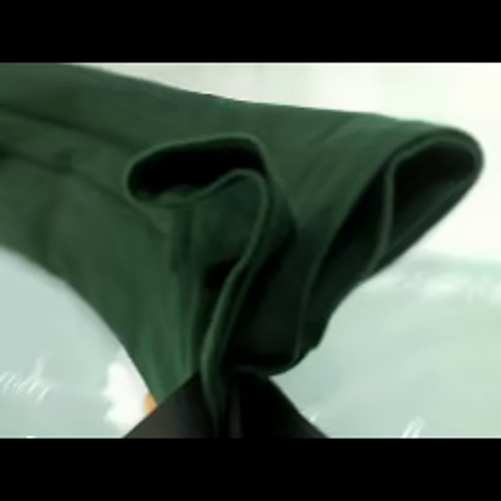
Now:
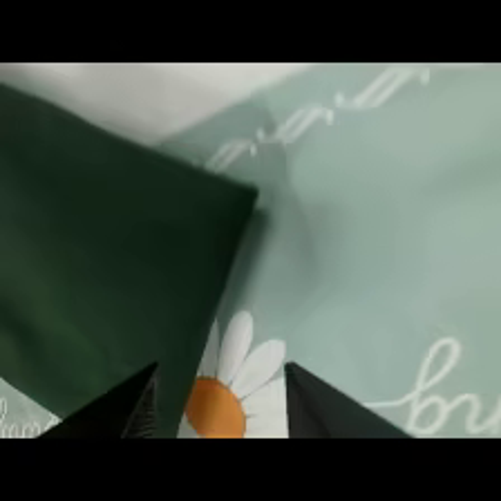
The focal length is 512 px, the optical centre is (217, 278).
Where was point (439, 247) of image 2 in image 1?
[310, 362]
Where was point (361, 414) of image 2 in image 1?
on the gripper
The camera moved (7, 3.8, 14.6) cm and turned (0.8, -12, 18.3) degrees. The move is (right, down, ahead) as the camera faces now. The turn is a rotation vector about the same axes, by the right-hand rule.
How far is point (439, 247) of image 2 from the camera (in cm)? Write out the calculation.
In image 1: (310, 362)
Lens distortion: small
Corrected for the turn = (310, 362) rotated by (-0.8, 12, -18.3) degrees = (451, 322)
Parallax in y = 322 - 247 = 75 px
Pixels from centre = 322 - 278 = 44 px
Depth = (focal length * move down - pixels from centre * move ahead) / parallax = (512 * 3.8 - 44 * 14.6) / 75 = (1945.6 - 642.4) / 75 = 1303.2 / 75 = 17.4 cm
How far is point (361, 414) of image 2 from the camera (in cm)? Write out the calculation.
In image 1: it moves with the camera, so can't triangulate
Estimated depth ≈ 14.5 cm
